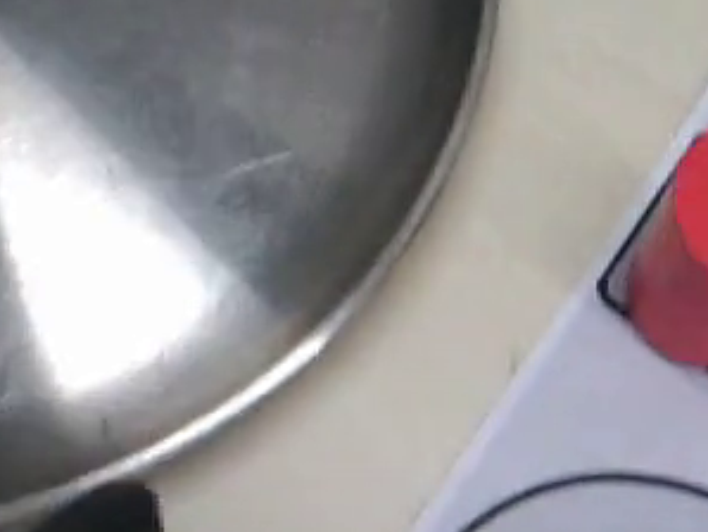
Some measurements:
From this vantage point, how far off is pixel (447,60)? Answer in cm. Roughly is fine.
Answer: roughly 27 cm
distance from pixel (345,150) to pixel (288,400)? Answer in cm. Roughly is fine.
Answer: roughly 6 cm
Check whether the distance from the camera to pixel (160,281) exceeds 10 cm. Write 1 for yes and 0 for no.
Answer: 1
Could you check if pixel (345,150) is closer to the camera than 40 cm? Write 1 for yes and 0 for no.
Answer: 1
